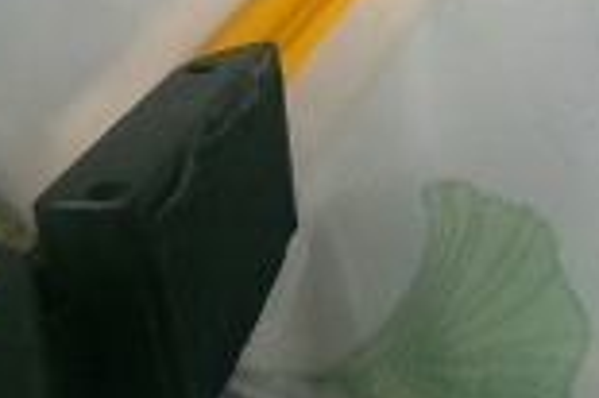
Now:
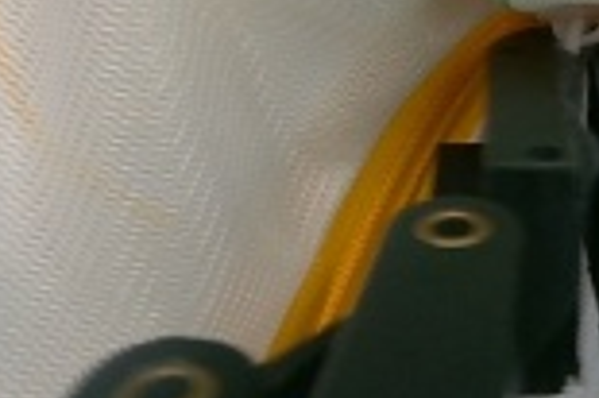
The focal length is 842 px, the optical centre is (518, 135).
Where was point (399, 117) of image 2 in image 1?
out of view
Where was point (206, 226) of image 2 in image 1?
out of view
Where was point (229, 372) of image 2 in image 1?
on the gripper
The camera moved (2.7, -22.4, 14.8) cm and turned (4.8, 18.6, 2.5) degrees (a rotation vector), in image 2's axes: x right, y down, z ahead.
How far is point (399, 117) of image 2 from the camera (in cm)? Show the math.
Match in image 1: out of view, so can't triangulate
Depth by eye ≈ 10.2 cm
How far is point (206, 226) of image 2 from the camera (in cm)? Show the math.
Match in image 1: out of view, so can't triangulate
Depth by eye ≈ 10.0 cm
